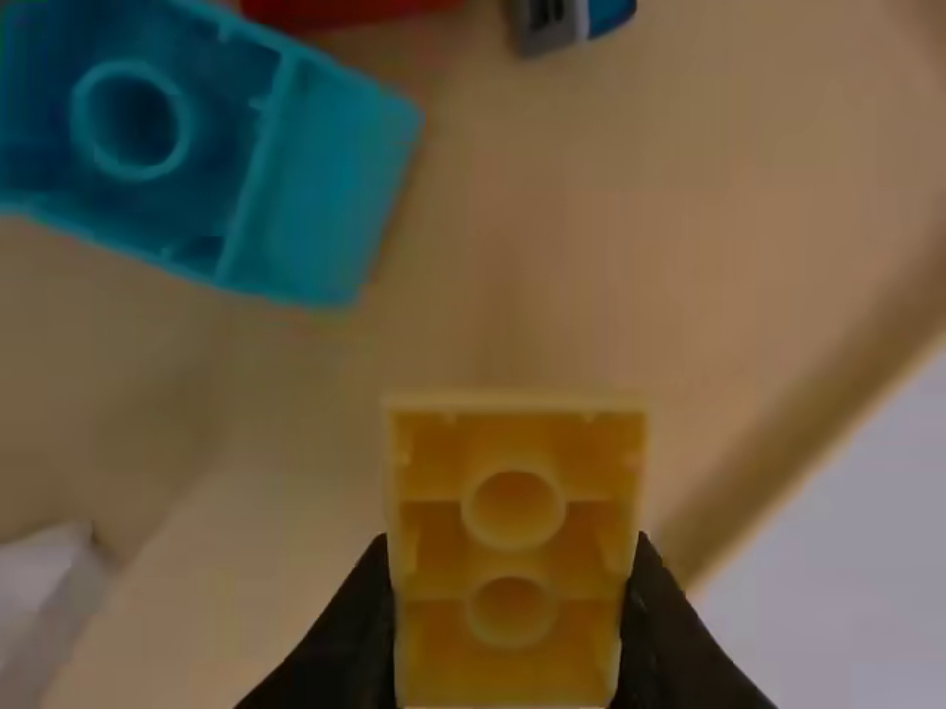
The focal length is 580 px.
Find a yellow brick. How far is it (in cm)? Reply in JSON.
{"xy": [509, 554], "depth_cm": 7.2}
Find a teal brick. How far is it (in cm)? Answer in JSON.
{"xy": [320, 179], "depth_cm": 8.0}
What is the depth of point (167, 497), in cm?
11.3
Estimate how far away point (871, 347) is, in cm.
11.7
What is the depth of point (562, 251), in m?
0.106
